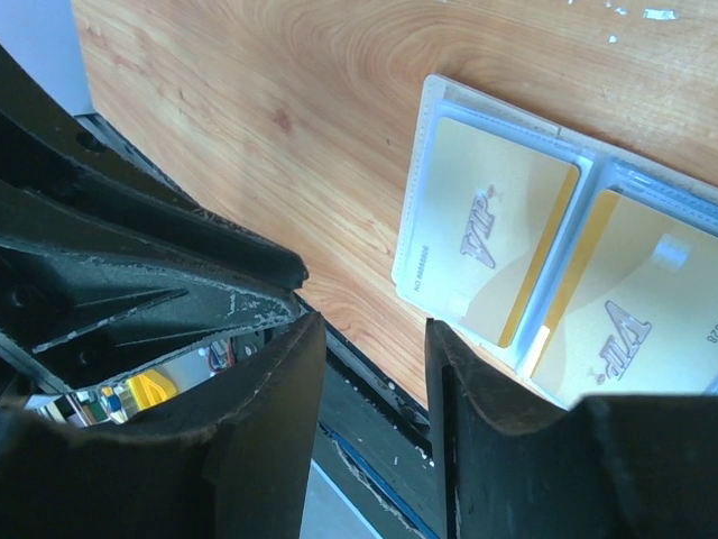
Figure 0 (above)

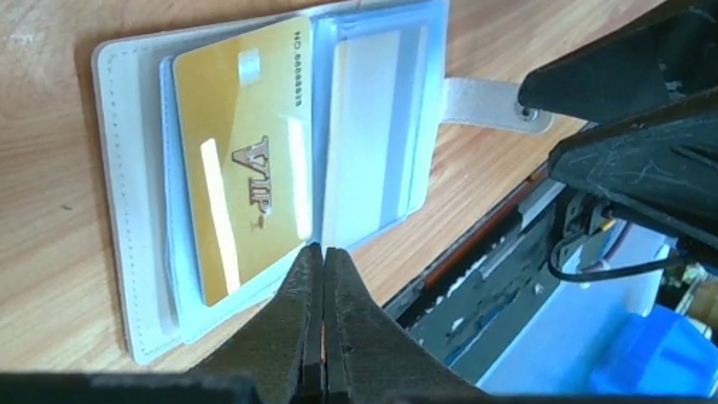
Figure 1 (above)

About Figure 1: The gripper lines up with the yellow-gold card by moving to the left.
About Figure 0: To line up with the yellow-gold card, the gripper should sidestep right.
